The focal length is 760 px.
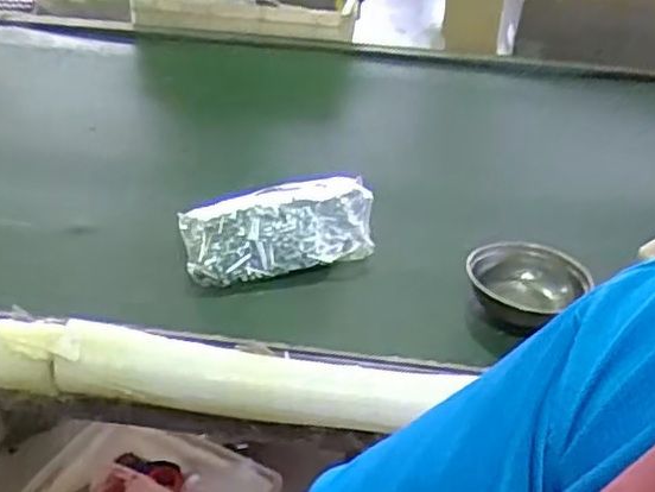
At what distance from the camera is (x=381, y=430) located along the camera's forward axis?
2.766 ft

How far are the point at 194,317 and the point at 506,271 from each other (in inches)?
17.10

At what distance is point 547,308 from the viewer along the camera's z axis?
38.79 inches

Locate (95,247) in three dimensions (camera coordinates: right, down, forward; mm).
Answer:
(-370, 3, 1208)

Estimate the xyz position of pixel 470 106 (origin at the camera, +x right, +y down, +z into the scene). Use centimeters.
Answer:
(31.7, -30.9, 169.3)

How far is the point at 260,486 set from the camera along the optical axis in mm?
1686

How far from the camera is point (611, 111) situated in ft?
5.712

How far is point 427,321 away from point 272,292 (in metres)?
0.253

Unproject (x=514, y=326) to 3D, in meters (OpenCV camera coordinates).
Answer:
(0.239, 0.103, 0.979)

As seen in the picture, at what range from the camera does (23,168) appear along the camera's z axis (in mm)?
1346

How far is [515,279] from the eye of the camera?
105.5 centimetres

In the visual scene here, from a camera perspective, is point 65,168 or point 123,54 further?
point 123,54

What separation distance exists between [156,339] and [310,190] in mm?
362

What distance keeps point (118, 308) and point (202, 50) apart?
0.938m

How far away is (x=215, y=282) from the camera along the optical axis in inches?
40.12

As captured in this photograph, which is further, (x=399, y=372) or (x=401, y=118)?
(x=401, y=118)

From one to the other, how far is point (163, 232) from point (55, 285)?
0.187m

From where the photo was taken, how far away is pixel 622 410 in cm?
23.3

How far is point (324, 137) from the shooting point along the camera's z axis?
5.273 feet

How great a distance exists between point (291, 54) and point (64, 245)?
3.071 feet

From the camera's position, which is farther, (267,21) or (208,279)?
(267,21)

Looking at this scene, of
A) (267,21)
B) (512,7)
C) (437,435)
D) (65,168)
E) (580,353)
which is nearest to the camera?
(580,353)

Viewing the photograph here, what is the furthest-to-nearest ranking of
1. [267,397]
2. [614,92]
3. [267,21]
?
[267,21] → [614,92] → [267,397]
